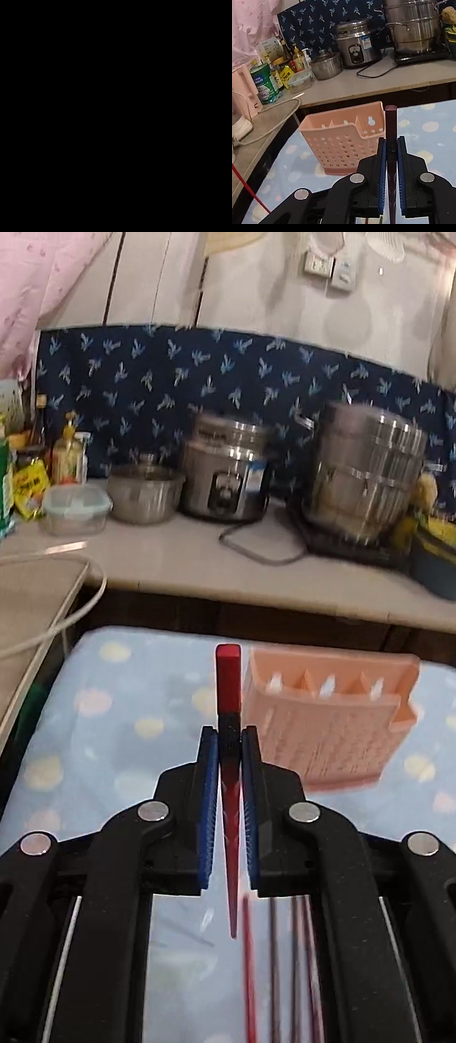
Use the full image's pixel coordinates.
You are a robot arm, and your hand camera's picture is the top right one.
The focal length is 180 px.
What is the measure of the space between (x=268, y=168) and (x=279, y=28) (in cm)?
105.7

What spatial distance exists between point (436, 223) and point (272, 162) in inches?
31.19

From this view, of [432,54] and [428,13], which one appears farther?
[432,54]

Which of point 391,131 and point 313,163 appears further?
point 313,163

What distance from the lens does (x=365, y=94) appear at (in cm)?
70.7

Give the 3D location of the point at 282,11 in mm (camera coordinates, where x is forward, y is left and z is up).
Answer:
(1234, 553, 778)

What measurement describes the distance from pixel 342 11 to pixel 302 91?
0.604 meters

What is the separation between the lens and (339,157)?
15.80 inches

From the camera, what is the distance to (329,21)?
115.1 cm

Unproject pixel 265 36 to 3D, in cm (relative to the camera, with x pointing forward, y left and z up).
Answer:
(115.1, 61.6, 52.0)

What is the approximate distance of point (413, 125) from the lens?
488 mm

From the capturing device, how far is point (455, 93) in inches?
28.82

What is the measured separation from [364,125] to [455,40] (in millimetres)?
578

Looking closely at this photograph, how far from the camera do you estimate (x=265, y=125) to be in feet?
2.267

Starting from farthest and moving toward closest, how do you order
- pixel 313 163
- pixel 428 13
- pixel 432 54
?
1. pixel 432 54
2. pixel 428 13
3. pixel 313 163

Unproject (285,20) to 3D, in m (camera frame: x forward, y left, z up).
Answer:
(1.219, 0.494, 0.676)

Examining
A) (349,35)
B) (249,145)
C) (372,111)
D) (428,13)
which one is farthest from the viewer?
(349,35)

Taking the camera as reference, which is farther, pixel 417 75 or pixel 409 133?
pixel 417 75

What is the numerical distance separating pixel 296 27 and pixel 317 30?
176 mm

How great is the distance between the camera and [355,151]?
0.381 meters

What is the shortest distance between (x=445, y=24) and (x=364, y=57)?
489mm

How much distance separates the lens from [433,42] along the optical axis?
2.446ft
